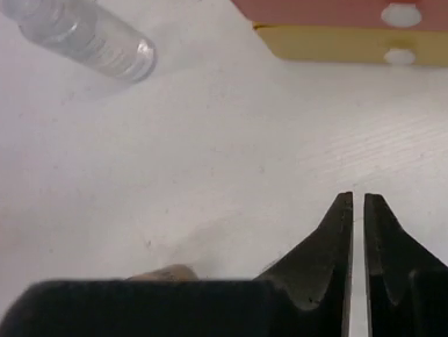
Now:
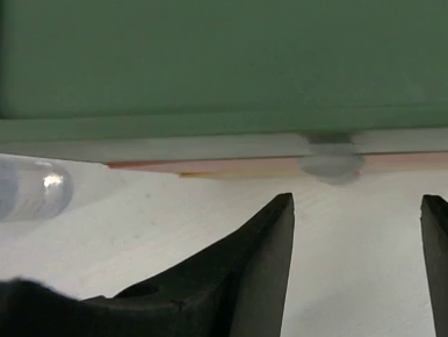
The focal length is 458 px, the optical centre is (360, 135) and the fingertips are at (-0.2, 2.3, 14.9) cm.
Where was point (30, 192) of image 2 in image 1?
[127, 46]
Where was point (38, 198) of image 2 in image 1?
[132, 55]
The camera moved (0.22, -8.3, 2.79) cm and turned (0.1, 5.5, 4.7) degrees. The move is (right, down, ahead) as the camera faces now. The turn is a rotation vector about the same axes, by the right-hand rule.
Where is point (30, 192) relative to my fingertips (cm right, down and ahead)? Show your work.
In image 1: (127, 46)
Lens distortion: small
Without the rotation = (127, 46) rotated by (-0.1, -5.5, -4.7) degrees = (62, 64)
Shift in y = 64 - 192 = -128 px
Pixels from centre = 64 - 135 = -71 px
Depth = (focal length · move down - pixels from centre · move ahead) / shift = (458 · (-8.3) - (-71) · 2.79) / (-128) = (-3801.4 - (-198.09)) / (-128) = -3603.31 / (-128) = 28.2 cm
Right of the camera ≈ -20.6 cm
Down from the camera ≈ 3.5 cm
From the fingertips = (right, down, depth) - fingertips = (-20.6, 3.5, 28.2) - (-0.2, 2.3, 14.9) = (-20.4, 1.2, 13.3) cm
Between the fingers? no
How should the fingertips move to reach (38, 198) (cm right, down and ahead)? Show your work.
In image 1: (132, 55)
Lens distortion: small
Without the rotation = (132, 55) rotated by (-0.1, -5.5, -4.7) degrees = (68, 73)
Shift in y = 73 - 198 = -125 px
Pixels from centre = 73 - 135 = -62 px
Depth = (focal length · move down - pixels from centre · move ahead) / shift = (458 · (-8.3) - (-62) · 2.79) / (-125) = (-3801.4 - (-172.98)) / (-125) = -3628.42 / (-125) = 29.0 cm
Right of the camera ≈ -20.7 cm
Down from the camera ≈ 4.0 cm
From the fingertips = (right, down, depth) - fingertips = (-20.7, 4.0, 29.0) - (-0.2, 2.3, 14.9) = (-20.5, 1.7, 14.1) cm
Between the fingers? no
